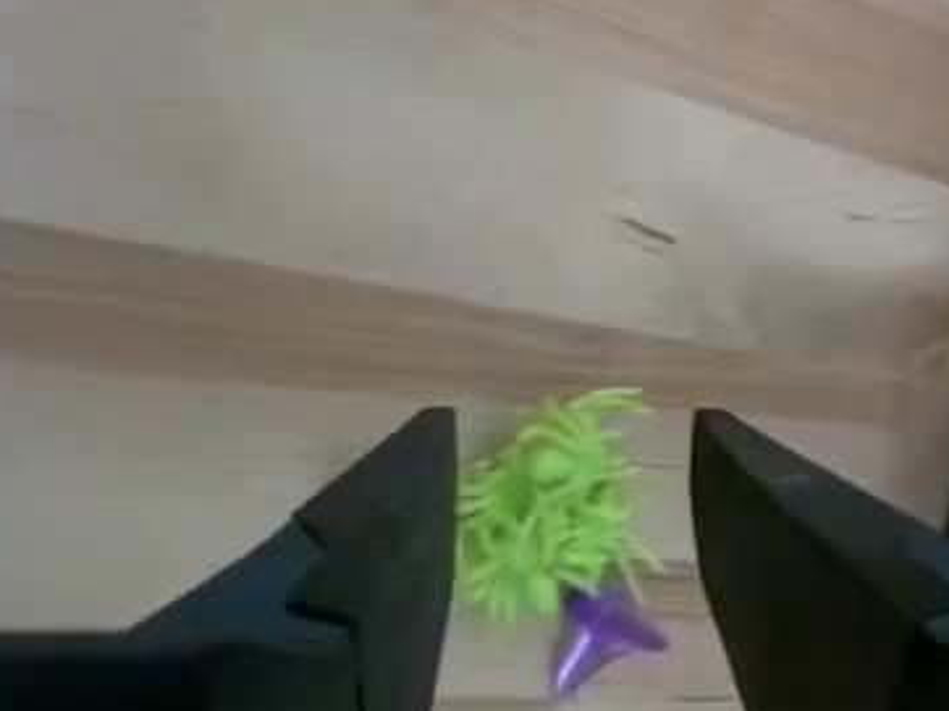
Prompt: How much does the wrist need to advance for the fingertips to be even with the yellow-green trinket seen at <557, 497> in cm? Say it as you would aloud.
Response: four centimetres

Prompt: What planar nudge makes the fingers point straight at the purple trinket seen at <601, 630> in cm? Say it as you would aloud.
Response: right: one centimetre, down: six centimetres

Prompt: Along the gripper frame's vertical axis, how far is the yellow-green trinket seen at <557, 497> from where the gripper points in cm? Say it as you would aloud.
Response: down: three centimetres

